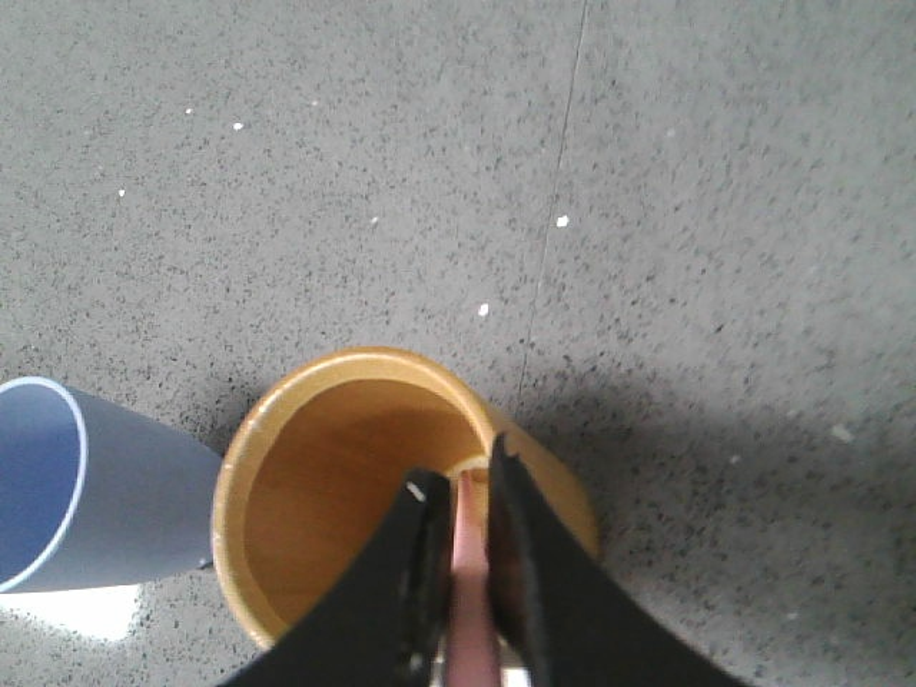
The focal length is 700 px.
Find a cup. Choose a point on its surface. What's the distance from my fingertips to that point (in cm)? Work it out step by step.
Where the fingertips would meet: pixel (471, 520), depth: about 11.7 cm
Cup: pixel (106, 490), depth: about 24.9 cm
Ahead = object depth - fingertip depth = 24.9 - 11.7 = 13.2 cm
Right of the fingertips: about -12.4 cm
Down from the fingertips: about 2.5 cm
Straight-line distance = sqrt(ahead^2 + right^2 + down^2) = sqrt(13.2^2 + (-12.4)^2 + 2.5^2) = 18.3 cm
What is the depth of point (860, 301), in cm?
27.1
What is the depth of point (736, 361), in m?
0.280
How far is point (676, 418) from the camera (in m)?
0.281
